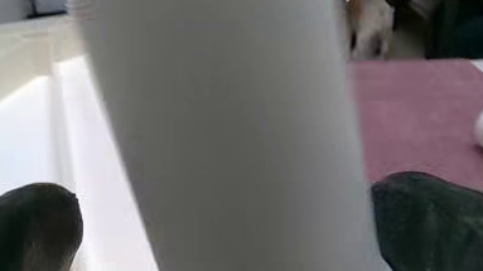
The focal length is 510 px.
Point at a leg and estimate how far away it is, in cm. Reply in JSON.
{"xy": [247, 174], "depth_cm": 6.4}
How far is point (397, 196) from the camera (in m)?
0.083
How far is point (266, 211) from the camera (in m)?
0.066
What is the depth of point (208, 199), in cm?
6.6
